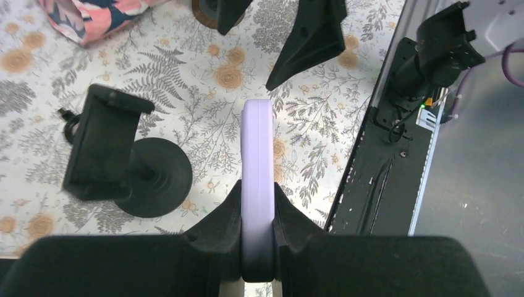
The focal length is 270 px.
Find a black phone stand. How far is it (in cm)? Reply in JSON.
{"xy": [124, 170], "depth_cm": 17.8}
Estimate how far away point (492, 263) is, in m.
0.419
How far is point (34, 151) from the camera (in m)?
0.363
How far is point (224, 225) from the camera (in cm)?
8.4
